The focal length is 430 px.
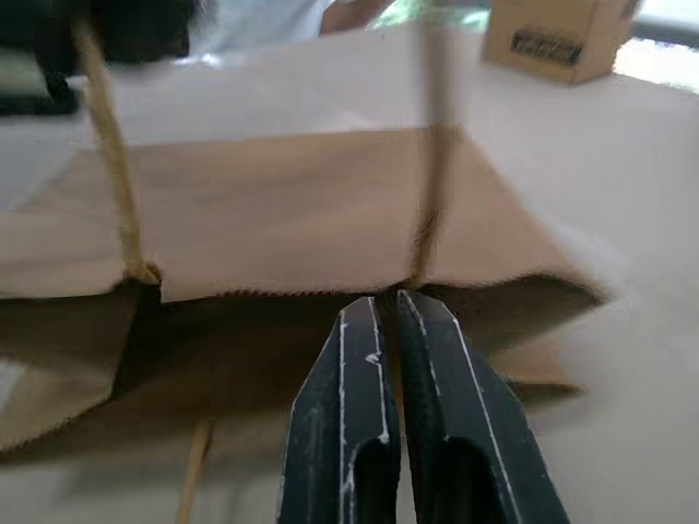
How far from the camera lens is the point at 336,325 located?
76mm

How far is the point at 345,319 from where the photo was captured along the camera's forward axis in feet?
0.255

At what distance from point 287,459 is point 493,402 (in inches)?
1.19

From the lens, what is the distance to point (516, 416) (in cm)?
6.1

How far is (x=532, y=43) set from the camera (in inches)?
18.31

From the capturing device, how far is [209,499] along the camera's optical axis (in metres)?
0.121

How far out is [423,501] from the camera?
0.065 metres

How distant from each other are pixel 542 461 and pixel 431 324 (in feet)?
0.088

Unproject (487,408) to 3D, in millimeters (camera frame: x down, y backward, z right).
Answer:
(21, -61, 21)

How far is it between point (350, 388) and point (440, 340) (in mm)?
18

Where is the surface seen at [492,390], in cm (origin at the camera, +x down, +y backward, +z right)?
(1.9, -6.4, 2.2)

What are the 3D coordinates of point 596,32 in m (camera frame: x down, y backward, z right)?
(-0.227, -0.417, 0.250)

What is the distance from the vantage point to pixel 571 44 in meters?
0.435

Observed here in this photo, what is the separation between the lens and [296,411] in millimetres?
62

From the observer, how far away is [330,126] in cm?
34.2
